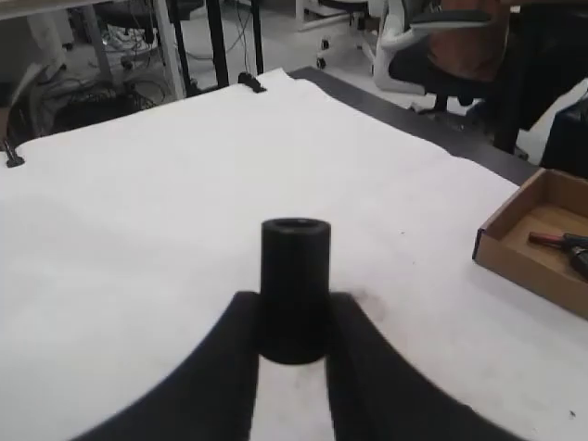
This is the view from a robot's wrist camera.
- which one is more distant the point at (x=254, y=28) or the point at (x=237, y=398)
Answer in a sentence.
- Given the point at (x=254, y=28) and the point at (x=237, y=398), the farther one from the lens is the point at (x=254, y=28).
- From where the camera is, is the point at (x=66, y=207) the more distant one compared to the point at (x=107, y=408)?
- yes
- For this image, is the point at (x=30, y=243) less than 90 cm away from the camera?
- yes
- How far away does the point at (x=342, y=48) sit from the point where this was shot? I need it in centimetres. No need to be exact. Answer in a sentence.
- The distance between the lens and the point at (x=342, y=48) is 309 cm.
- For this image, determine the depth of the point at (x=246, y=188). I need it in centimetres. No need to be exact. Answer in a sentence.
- The estimated depth of the point at (x=246, y=188) from the camera is 57 cm.
